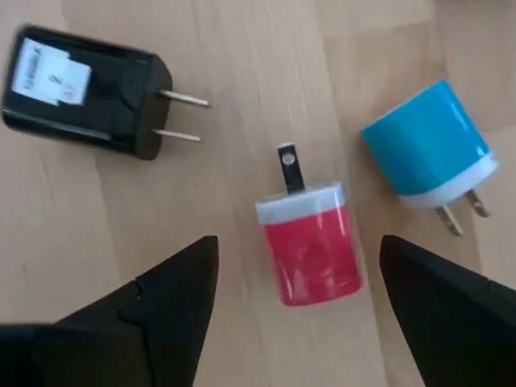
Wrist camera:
gripper-frame offset to the pink-red plug adapter at 309,242: 1 mm right, 4 mm up, 1 mm back.
the blue adapter at 429,145 in-plane gripper correction: 40 mm right, 31 mm up.
the black adapter at 84,91 horizontal side vs hand: Left.
the blue adapter at 429,145 offset from the jaw tips along pointing direction: 13 mm.
